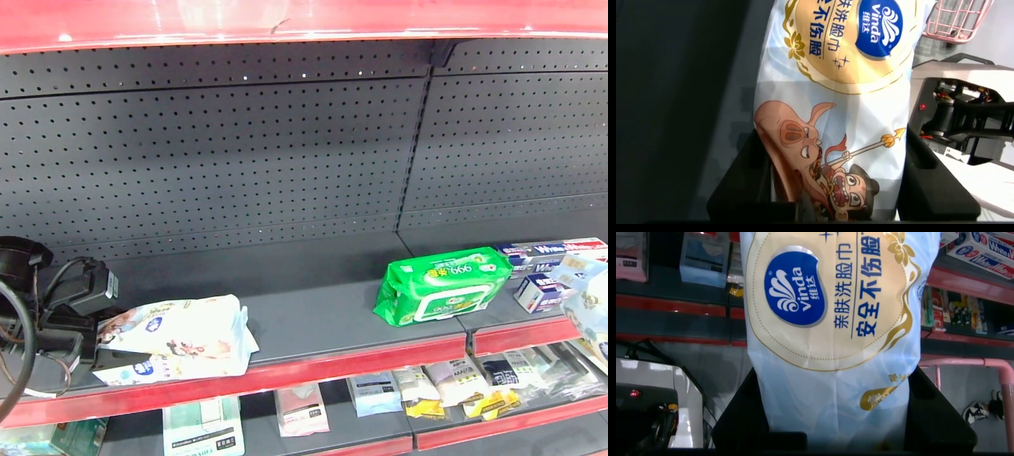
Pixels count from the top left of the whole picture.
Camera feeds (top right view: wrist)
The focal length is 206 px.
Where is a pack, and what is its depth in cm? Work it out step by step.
Pixel: (833, 124)
Edge pixels: (756, 89), (908, 117)
Size in the image = √((908 - 756)² + (117 - 89)²) = 155 px
True size ≈ 6.9 cm
Distance = focal length · true size / size in the image = 206 · 6.9 / 155 = 9.2 cm
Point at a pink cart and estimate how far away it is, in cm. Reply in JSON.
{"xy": [964, 18], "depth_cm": 102.8}
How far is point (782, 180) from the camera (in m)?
0.092
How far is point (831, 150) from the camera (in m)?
0.087
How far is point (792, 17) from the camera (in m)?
0.092
